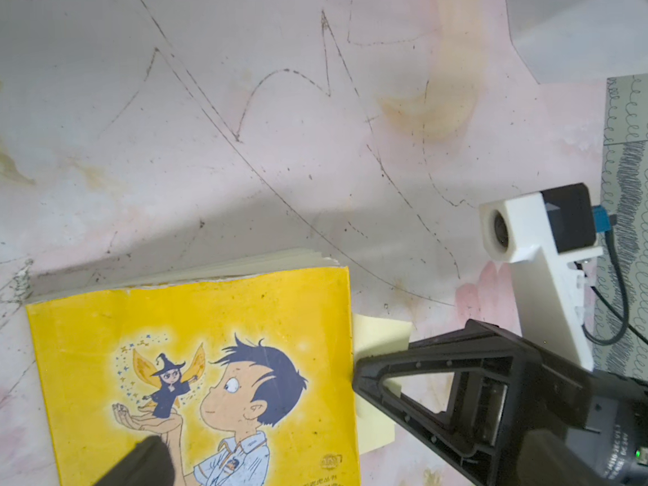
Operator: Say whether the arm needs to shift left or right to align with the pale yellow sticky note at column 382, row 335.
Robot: Right.
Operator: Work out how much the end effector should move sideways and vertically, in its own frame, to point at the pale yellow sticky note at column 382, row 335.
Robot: Right: 0.019 meters, then down: 0.056 meters.
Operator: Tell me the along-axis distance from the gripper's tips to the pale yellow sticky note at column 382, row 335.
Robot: 0.110 meters.
